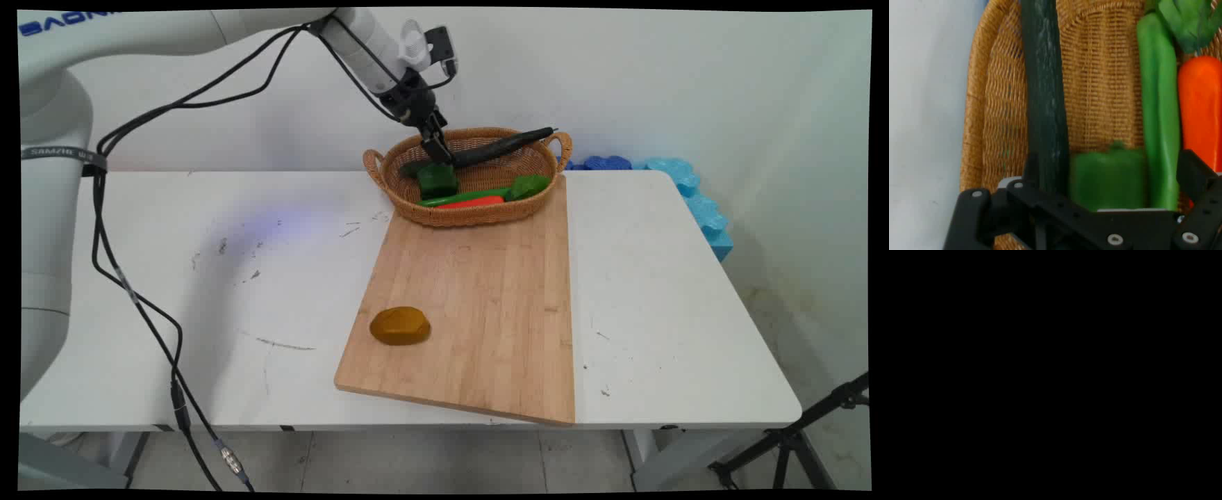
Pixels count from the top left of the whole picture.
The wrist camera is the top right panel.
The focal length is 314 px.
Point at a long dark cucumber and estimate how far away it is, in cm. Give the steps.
Location: (1044, 104)
Edges: (1028, 98), (1063, 96)
Size in pixels = √((1063 − 1028)² + (98 − 96)²) = 35 px
Real size ≈ 3.3 cm
Depth = focal length × real size ÷ size in pixels = 314 × 3.3 ÷ 35 = 29.6 cm
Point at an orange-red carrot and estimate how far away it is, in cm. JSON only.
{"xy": [1201, 109], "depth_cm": 27.2}
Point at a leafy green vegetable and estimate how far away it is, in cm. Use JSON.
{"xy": [1190, 21], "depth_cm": 27.8}
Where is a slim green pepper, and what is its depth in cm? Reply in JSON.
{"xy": [1159, 104], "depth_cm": 28.7}
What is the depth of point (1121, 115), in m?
0.323
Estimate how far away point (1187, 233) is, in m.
0.097
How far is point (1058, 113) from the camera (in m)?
0.288
